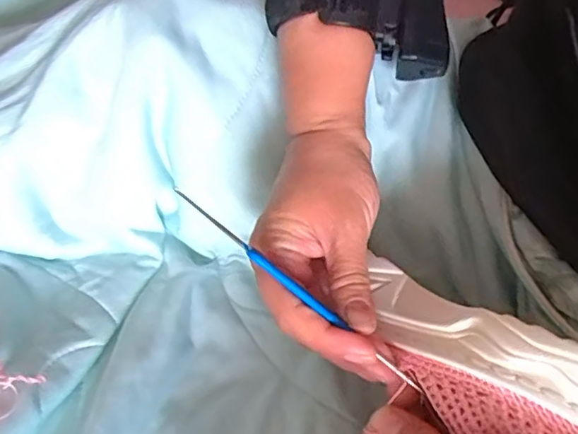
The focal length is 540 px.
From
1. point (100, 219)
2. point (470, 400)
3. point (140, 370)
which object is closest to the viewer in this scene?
point (470, 400)

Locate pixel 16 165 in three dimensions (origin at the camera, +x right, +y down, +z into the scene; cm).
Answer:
(-16.8, -3.2, 33.3)

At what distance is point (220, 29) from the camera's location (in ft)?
1.13

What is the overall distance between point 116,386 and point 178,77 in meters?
0.18

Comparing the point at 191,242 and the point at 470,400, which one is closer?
the point at 470,400

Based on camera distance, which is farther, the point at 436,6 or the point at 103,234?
the point at 103,234

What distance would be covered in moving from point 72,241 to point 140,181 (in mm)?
62

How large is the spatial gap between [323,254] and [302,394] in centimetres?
10.1

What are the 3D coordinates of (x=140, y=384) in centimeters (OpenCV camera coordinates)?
(-8.4, 9.4, 30.6)

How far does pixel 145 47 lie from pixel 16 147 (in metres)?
0.10

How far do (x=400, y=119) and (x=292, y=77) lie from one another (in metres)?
0.09

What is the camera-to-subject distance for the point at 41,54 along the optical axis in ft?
1.20

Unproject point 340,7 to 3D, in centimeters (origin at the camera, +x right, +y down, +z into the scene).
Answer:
(2.8, -11.2, 28.8)

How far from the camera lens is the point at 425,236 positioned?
0.35 m

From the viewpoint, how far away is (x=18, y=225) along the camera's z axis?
0.34 metres

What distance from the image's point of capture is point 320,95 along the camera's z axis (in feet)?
0.95

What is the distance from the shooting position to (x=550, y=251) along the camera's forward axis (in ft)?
0.94

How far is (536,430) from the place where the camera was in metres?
0.22

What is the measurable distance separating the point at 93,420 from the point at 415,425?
0.554 feet

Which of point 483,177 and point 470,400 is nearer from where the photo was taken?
point 470,400

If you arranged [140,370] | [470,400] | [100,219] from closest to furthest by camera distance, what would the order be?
1. [470,400]
2. [140,370]
3. [100,219]

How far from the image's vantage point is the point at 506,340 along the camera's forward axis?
0.734 feet

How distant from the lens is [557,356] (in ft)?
0.68
